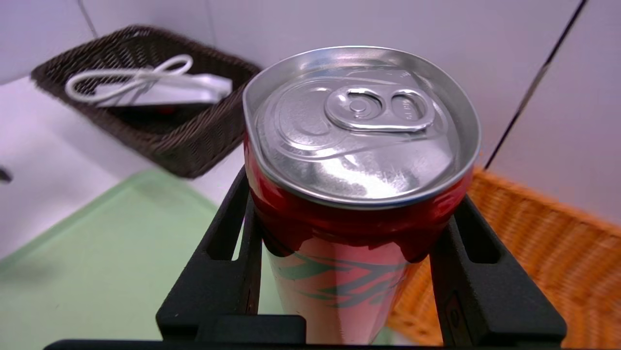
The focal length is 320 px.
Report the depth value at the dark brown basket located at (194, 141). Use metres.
roughly 0.372 metres
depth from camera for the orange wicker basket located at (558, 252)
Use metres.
roughly 0.314 metres
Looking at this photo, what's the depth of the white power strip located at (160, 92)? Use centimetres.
roughly 40.4 centimetres
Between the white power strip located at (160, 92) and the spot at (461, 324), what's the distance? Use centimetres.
roughly 42.7 centimetres
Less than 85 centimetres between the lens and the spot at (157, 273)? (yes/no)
yes
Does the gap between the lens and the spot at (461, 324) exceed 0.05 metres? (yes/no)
yes
